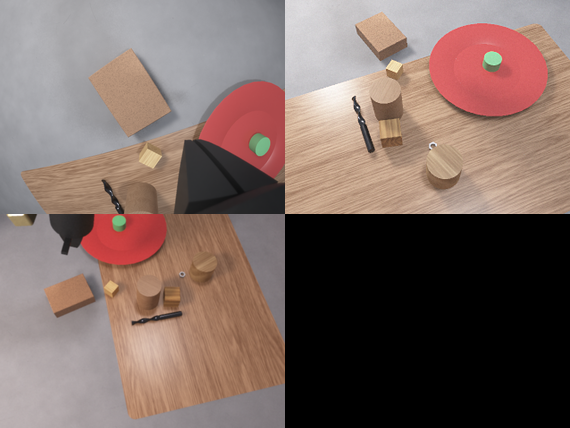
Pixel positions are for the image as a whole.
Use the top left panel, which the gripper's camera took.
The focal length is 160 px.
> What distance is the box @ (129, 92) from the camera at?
about 0.195 m
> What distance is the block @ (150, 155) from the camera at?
about 0.214 m
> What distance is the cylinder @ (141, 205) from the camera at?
about 0.194 m
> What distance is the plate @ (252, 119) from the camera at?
about 0.222 m
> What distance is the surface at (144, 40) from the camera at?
about 0.209 m
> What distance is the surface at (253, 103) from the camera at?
about 0.212 m
